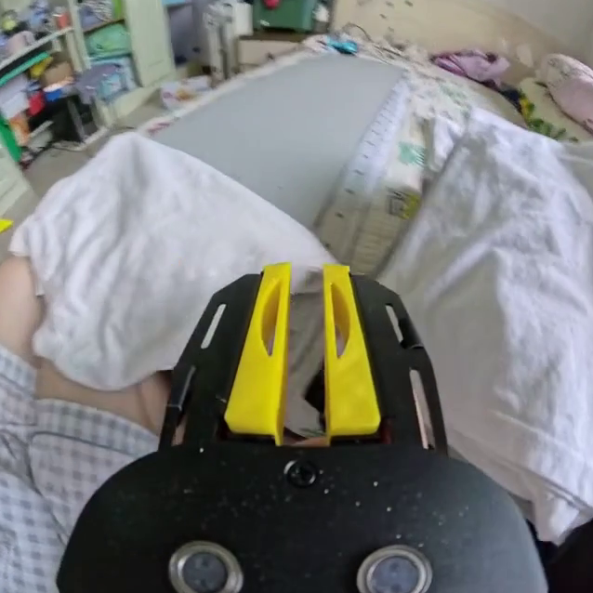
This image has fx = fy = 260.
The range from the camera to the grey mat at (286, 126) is 0.52 meters.
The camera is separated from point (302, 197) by 0.41 meters.
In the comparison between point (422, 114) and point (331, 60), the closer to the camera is point (422, 114).
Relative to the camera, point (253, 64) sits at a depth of 1.50 meters.
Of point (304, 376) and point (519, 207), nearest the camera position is point (519, 207).
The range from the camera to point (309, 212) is 0.39 meters.
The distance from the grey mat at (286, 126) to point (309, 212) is 0.29 meters.
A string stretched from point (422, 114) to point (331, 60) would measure 0.71 meters.
